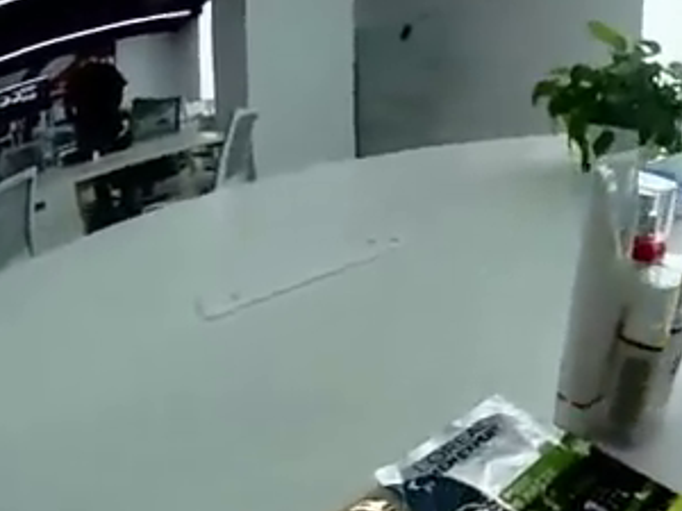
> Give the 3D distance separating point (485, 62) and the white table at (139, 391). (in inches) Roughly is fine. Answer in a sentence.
The distance separating point (485, 62) and the white table at (139, 391) is roughly 119 in.
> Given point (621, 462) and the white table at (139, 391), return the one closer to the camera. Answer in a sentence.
Weighing point (621, 462) against the white table at (139, 391) for camera distance, the nearer is point (621, 462).
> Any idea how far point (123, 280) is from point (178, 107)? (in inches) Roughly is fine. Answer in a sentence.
The distance of point (123, 280) from point (178, 107) is about 135 in.
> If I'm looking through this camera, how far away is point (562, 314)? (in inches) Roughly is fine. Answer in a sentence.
The scene depth at point (562, 314) is 17 in.
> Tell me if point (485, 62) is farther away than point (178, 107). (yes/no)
No.
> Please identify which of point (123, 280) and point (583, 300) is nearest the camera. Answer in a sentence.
Comparing point (123, 280) with point (583, 300), the nearer to the camera is point (583, 300).
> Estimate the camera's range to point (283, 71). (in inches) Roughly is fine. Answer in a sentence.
Point (283, 71) has a depth from the camera of 114 in.
